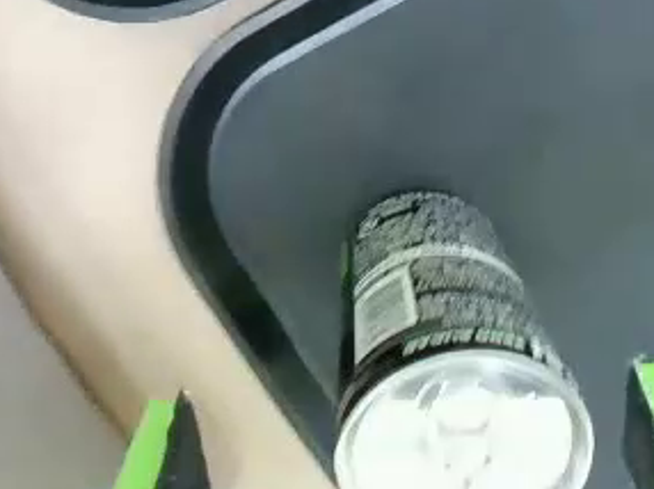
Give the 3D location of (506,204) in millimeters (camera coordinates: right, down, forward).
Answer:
(59, -13, 267)

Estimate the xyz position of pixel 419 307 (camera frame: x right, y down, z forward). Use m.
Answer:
(0.020, 0.014, 0.178)

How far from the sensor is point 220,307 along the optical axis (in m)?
0.284

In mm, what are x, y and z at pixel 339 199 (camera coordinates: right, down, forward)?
(4, -14, 269)

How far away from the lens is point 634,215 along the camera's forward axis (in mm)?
266

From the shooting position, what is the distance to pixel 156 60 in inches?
10.05

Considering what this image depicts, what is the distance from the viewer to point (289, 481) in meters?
0.311

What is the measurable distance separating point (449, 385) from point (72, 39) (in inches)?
6.72

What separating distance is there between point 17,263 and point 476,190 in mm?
161

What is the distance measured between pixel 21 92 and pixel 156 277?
78 mm

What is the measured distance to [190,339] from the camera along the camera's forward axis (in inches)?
11.42

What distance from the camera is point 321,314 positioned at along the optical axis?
11.16 inches

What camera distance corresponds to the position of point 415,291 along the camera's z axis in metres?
0.187

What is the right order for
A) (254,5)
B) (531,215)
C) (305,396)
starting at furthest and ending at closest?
(305,396)
(531,215)
(254,5)

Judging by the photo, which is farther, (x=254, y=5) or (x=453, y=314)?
(x=254, y=5)

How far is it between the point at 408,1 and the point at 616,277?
11.8 cm

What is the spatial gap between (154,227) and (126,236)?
0.035 feet

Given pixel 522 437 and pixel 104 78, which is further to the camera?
pixel 104 78

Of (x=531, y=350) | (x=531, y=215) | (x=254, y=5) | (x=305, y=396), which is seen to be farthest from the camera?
(x=305, y=396)

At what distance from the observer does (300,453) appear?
30.5 centimetres

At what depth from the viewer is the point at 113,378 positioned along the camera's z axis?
0.297m

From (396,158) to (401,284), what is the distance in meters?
0.078
